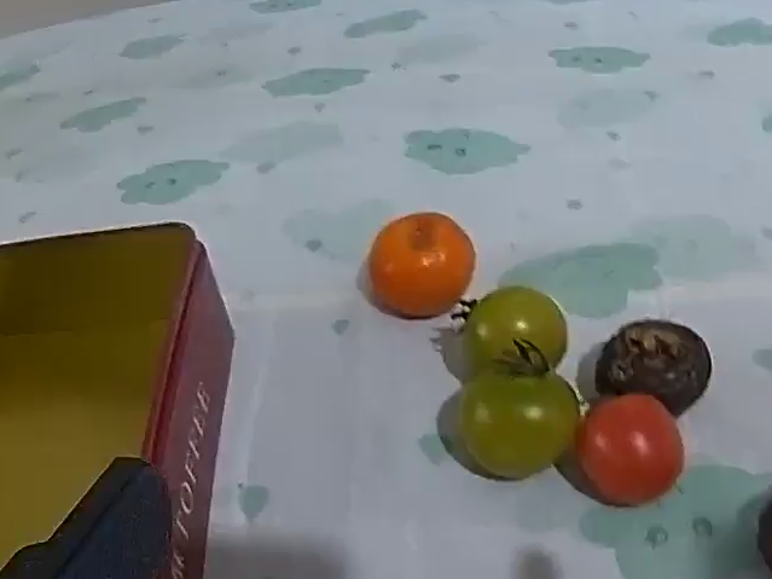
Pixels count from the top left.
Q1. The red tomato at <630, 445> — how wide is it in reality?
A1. around 31 millimetres

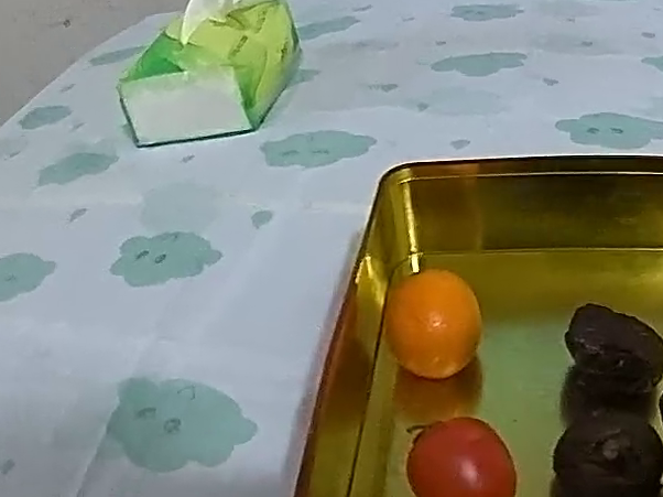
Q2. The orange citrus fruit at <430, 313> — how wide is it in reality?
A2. around 34 millimetres

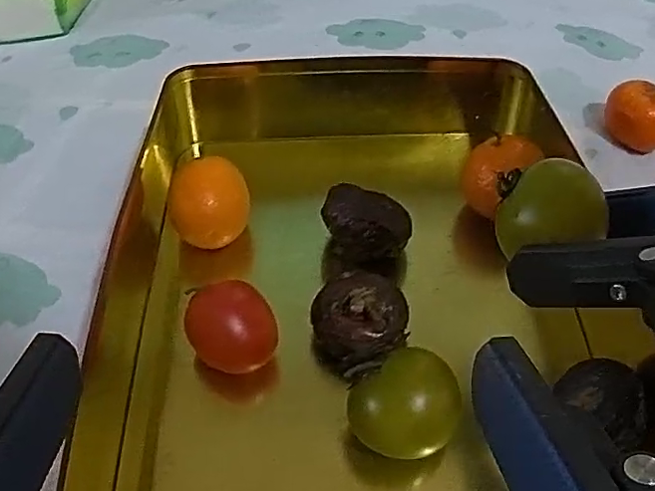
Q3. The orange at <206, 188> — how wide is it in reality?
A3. around 34 millimetres

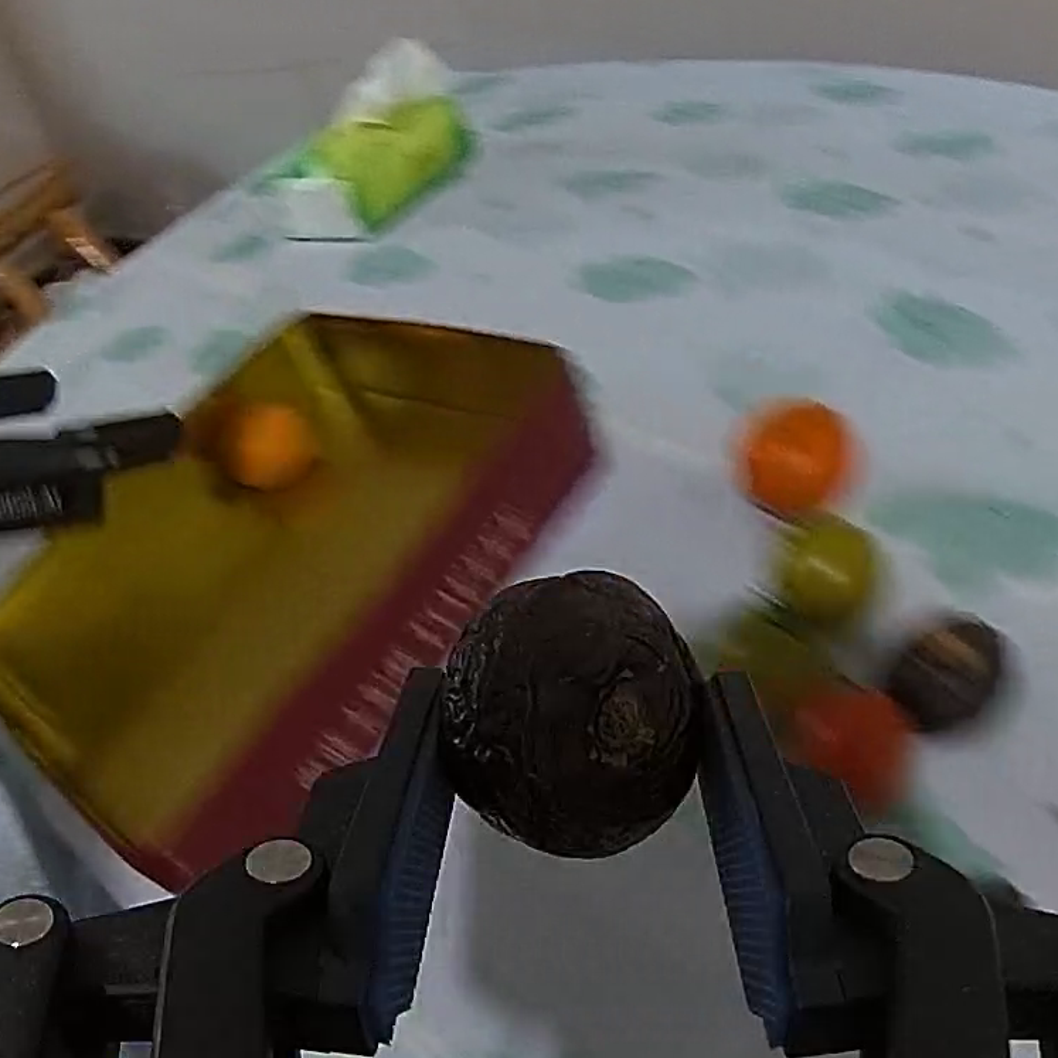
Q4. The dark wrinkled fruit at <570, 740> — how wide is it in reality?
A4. around 32 millimetres

